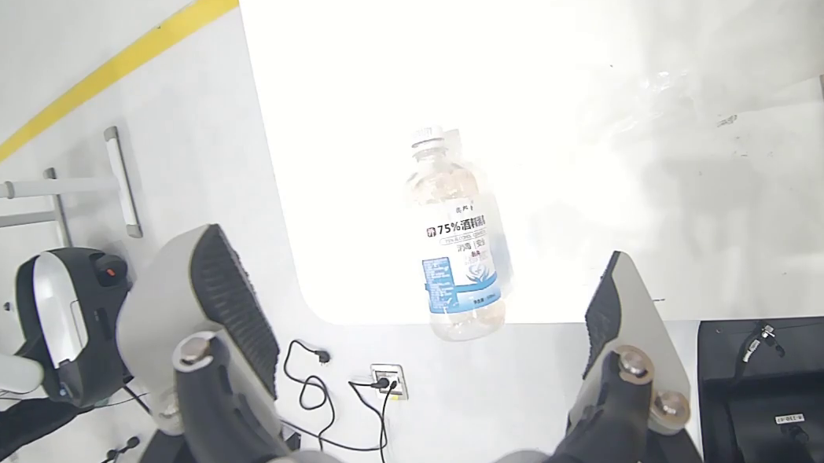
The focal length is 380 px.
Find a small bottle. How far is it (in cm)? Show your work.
Location: (459, 272)
Edge pixels: (418, 238), (486, 227)
Span in the image = √((486 - 418)² + (238 - 227)²) = 69 px
True span ≈ 5.7 cm
Depth = focal length × true span / span in the image = 380 × 5.7 / 69 = 31.4 cm
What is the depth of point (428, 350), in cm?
109.5
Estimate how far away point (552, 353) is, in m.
0.95
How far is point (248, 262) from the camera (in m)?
1.35
